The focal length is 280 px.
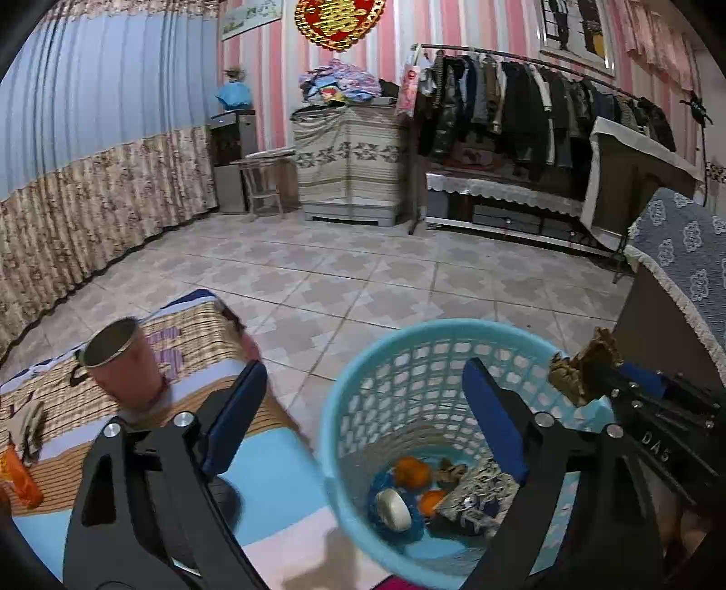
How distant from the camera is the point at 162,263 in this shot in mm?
1636

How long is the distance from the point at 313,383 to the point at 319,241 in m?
1.146

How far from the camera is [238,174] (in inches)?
91.08

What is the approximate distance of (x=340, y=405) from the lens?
192mm

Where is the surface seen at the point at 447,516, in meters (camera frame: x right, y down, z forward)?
(0.093, 0.250, 0.221)

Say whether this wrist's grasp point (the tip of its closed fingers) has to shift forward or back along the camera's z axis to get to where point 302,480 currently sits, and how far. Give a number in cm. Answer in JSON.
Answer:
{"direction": "forward", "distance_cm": 2.9}

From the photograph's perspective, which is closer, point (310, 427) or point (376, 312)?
point (310, 427)

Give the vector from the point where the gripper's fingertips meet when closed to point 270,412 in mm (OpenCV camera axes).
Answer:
(-78, 71, 84)

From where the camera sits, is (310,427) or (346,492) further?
(310,427)

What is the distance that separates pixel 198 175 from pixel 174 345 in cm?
274.8

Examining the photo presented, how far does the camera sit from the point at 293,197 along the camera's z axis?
2397mm

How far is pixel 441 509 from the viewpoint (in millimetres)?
235

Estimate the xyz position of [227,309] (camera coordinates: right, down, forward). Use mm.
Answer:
(-221, 35, 421)

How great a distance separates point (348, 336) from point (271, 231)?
1322 mm

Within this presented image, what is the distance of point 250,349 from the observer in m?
0.471

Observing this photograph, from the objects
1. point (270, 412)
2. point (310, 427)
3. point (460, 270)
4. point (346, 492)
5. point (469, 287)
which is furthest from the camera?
point (460, 270)

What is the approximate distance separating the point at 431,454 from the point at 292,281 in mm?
1135

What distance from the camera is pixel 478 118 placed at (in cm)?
128.9

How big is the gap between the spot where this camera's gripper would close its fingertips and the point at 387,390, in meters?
0.157

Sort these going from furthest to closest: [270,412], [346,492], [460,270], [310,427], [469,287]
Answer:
[460,270], [469,287], [310,427], [270,412], [346,492]

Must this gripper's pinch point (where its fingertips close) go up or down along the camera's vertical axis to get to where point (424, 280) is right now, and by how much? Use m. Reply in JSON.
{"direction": "up", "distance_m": 0.076}

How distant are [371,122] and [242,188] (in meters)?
1.436

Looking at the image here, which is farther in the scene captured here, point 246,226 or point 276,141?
point 276,141

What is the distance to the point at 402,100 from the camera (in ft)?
4.725

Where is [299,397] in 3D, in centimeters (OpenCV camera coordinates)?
(-18.8, 32.4, 77.5)

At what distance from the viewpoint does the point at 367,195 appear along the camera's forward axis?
74.50 inches

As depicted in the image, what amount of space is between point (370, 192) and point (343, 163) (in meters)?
0.279
